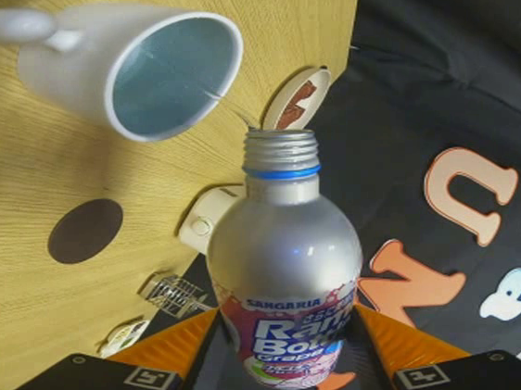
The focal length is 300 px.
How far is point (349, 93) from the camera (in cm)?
81.0
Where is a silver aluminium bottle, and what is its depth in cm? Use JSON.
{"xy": [285, 257], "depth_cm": 10.1}
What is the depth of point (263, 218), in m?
0.107
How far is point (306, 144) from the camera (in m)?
0.102
